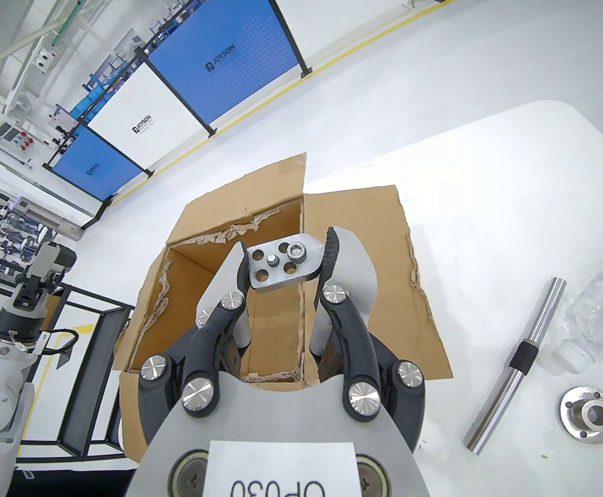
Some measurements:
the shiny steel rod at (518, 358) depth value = 0.7 ft
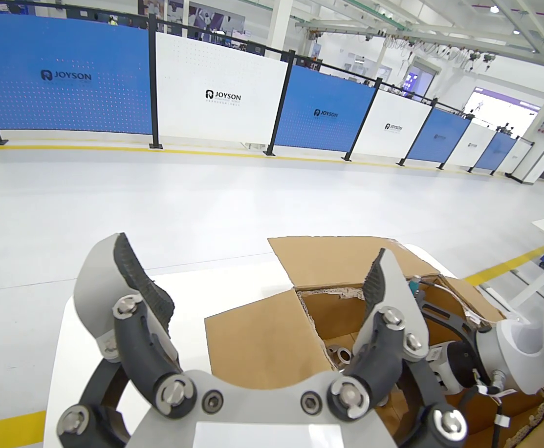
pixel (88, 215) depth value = 4.6 ft
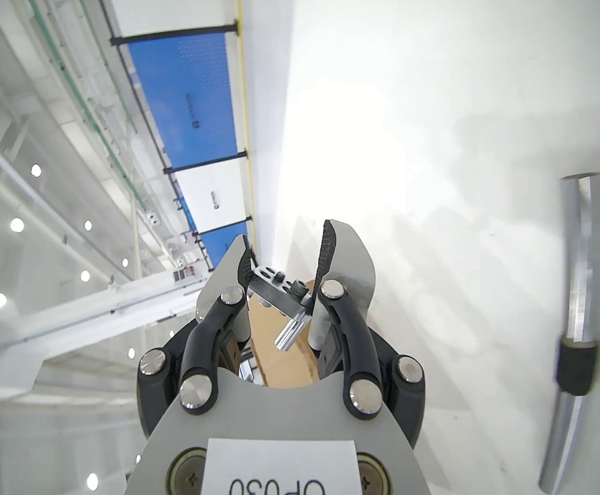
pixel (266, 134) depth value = 7.4 ft
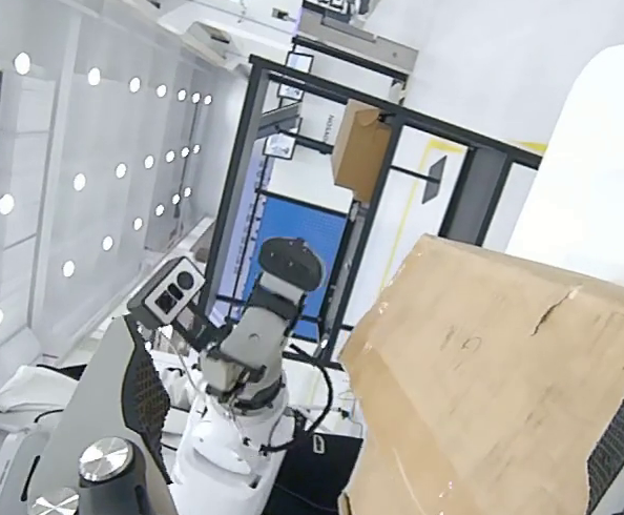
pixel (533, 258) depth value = 1.7 ft
